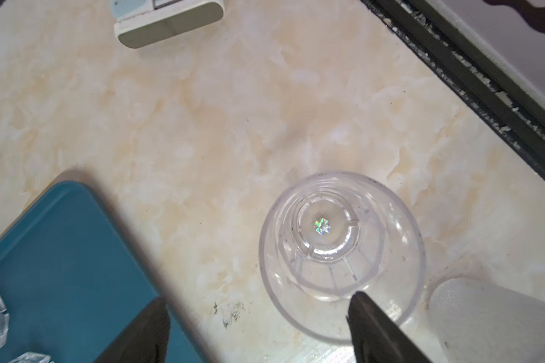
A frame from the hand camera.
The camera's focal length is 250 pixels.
Operator: Which side of the fingers is the dark teal tray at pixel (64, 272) on, and how far over?
Robot: Left by 8.0 inches
Operator: Forward gap along the approach axis between gripper tips and the dark teal tray?
Robot: Approximately 4.8 inches
